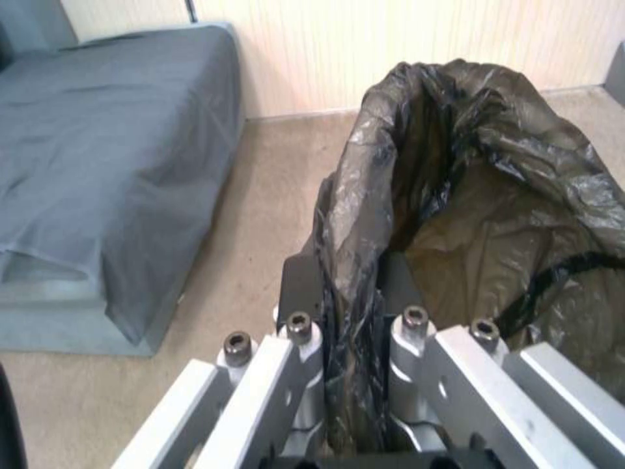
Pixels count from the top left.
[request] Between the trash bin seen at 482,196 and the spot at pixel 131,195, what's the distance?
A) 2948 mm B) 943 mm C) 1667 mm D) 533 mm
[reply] D
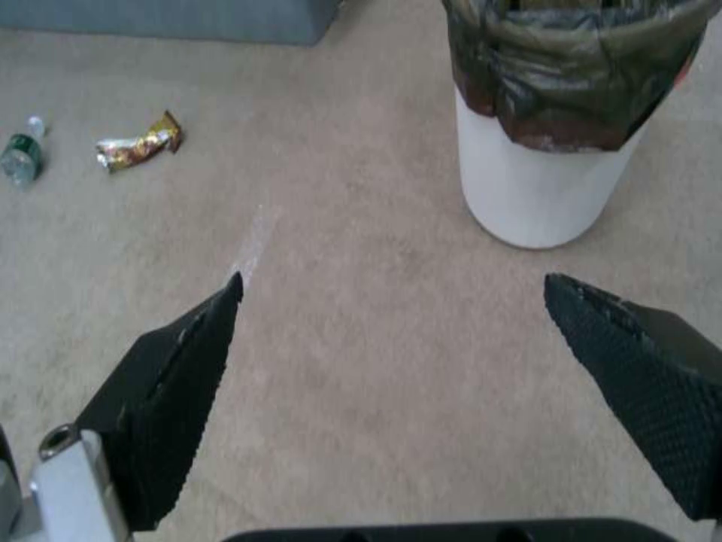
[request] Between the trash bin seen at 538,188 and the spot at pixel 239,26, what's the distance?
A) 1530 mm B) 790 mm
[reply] B
